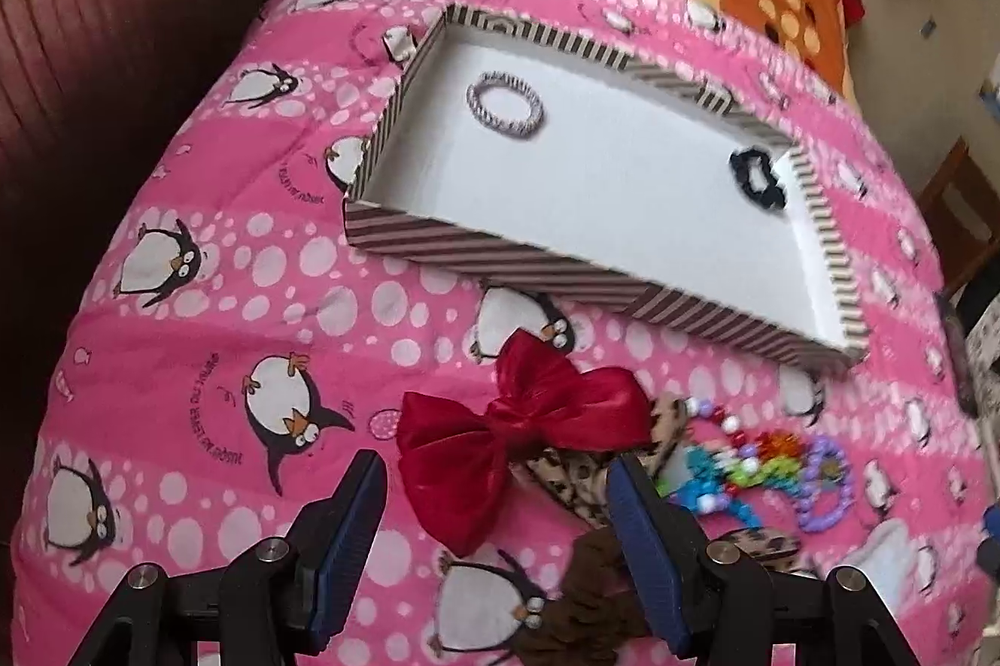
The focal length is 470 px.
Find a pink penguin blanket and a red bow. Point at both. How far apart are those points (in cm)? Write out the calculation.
Pink penguin blanket: at (238, 351), depth ≈ 18.8 cm
Red bow: at (456, 456), depth ≈ 17.7 cm
Gap across the image ≈ 10.9 cm
Depth gap = 18.8 - 17.7 = 1.1 cm
Straight-line distance = √(gap across the image² + depth gap²) = √(10.9² + 1.1²) = 11.0 cm
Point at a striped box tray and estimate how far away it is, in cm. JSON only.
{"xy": [619, 208], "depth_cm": 27.3}
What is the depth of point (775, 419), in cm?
24.2
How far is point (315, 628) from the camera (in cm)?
6.2
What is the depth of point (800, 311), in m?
0.284
